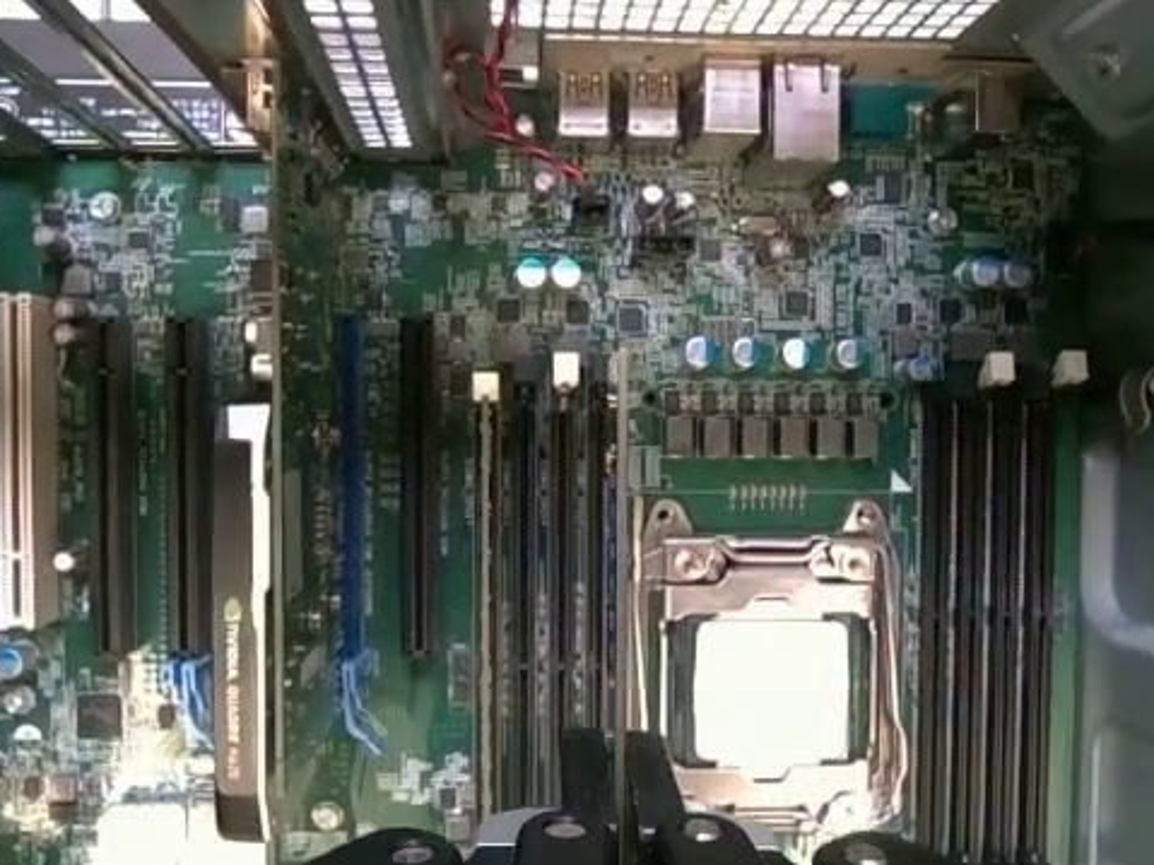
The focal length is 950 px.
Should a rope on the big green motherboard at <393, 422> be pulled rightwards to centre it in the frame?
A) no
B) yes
B
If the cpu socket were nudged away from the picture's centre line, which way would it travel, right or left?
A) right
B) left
A
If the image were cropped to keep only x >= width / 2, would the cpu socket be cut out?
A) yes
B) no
B
